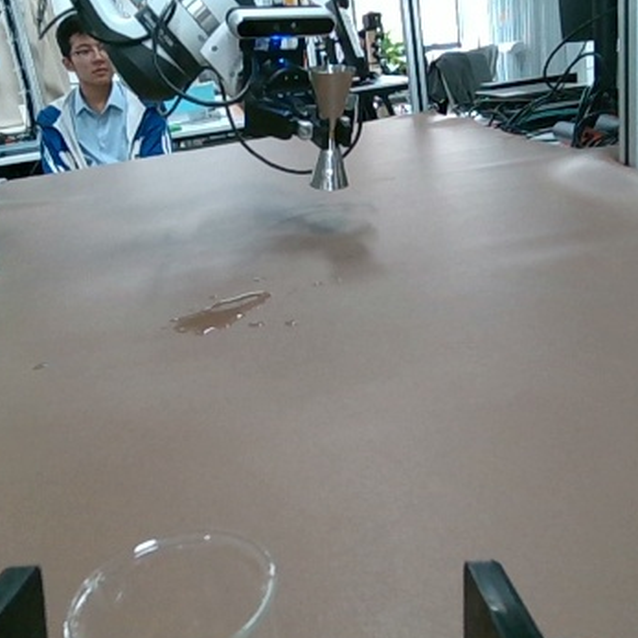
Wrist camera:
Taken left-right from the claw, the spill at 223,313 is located 4.8 centimetres to the left.
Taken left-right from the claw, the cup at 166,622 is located 3.5 centimetres to the left.
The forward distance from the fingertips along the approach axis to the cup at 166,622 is 7.3 centimetres.
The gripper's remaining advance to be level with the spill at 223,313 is 39.3 centimetres.
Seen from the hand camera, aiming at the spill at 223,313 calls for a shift up.
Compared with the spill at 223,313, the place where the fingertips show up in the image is lower.
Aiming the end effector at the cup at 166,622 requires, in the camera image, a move down.
